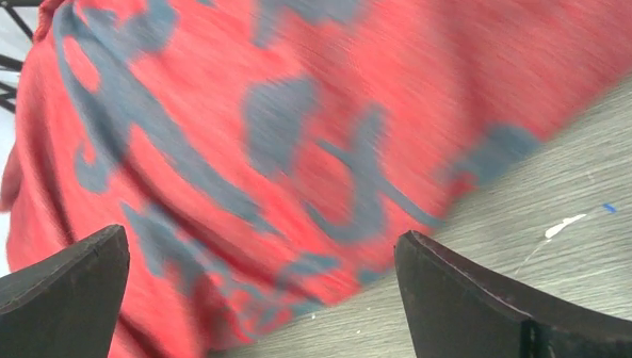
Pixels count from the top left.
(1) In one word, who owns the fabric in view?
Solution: Unknown
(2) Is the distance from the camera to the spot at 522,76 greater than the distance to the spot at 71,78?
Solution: No.
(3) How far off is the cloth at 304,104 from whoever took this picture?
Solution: ~27.8cm.
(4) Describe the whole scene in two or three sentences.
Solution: A red fabric with a blue-grey pattern is draped across much of the view, partly blurred. Beneath it is a greyish, wood-grained surface with a few small white and blue marks. Two dark gripper fingers reach in from the bottom corners.
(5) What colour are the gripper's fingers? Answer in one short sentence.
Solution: The gripper's fingers are black.
